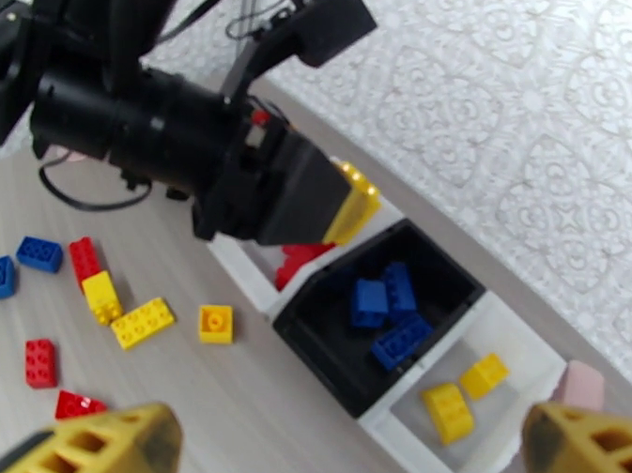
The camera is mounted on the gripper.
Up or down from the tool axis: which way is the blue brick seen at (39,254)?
It's down in the gripper's frame.
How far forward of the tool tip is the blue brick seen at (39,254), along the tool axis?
Something like 23.7 centimetres.
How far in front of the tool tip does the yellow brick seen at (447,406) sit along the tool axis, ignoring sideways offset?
About 18.2 centimetres along the axis.
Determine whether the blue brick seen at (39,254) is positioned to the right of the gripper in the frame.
no
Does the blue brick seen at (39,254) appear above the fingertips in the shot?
Yes.
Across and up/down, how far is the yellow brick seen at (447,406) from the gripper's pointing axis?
Go 8.8 centimetres right and 22.3 centimetres down.
